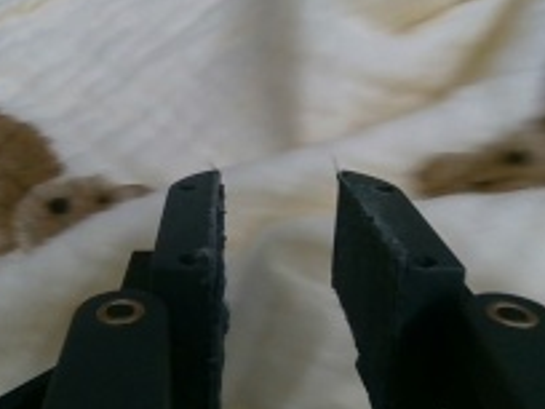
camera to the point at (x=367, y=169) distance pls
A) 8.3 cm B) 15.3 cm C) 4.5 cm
B)
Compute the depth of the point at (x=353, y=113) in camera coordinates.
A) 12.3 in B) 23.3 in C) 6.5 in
C)
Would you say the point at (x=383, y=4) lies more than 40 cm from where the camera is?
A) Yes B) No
B)
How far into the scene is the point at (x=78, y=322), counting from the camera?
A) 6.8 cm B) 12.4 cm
A)
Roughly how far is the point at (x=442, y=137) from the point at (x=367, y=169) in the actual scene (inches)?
1.0 in.
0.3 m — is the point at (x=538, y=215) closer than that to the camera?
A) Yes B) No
A)
